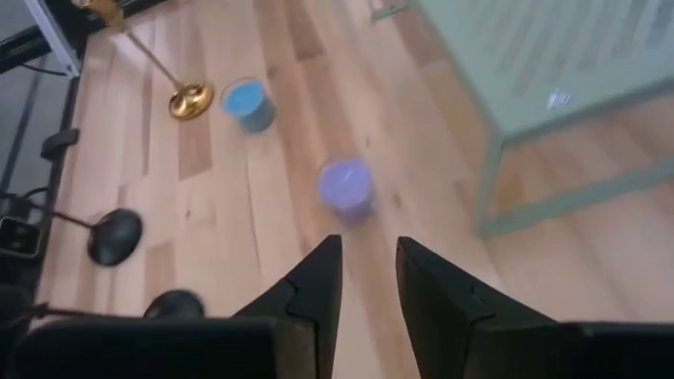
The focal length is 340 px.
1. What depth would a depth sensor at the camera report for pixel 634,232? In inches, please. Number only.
10.1
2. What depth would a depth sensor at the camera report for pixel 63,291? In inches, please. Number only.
14.8
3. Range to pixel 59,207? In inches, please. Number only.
17.3
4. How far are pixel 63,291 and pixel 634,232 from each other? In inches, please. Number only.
21.6
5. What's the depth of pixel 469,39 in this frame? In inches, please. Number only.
7.4
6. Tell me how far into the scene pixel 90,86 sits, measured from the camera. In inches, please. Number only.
21.5
